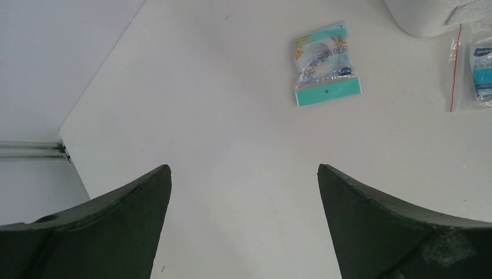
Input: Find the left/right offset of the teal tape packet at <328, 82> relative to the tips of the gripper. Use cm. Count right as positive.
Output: 10.4
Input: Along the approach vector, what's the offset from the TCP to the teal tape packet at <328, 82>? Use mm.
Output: 172
